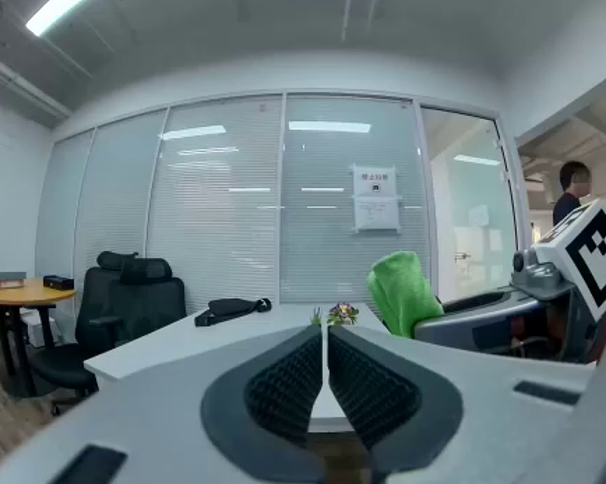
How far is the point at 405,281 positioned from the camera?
0.17 metres

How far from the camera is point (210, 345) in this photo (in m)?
0.73

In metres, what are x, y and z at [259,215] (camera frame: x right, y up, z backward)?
(-0.308, 0.183, -1.448)

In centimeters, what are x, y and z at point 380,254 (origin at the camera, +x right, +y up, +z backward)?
(52.9, -9.1, -138.4)

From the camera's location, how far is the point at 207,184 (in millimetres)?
1488

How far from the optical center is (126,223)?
60.08 inches

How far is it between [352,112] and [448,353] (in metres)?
1.76

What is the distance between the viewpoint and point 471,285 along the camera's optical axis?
4.632ft

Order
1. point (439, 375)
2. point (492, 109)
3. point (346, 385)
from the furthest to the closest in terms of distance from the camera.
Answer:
point (492, 109) → point (346, 385) → point (439, 375)

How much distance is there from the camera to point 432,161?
1.45 metres

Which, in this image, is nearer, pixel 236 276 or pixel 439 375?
pixel 439 375

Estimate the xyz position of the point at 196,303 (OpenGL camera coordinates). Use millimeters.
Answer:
(-779, -454, -1450)

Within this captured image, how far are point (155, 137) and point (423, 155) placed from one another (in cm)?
227.0

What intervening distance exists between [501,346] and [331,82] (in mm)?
1925

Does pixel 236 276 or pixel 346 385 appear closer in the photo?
pixel 346 385

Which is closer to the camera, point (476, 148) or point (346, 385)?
point (346, 385)

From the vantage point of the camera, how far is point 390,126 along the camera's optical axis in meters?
1.41

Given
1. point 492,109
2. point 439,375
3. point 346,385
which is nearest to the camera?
point 439,375

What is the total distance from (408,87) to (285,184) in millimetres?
1378

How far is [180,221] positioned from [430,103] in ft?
7.42

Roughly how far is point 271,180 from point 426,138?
4.171 ft

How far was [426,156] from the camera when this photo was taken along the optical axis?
4.474 ft

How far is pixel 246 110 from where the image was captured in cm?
149.9
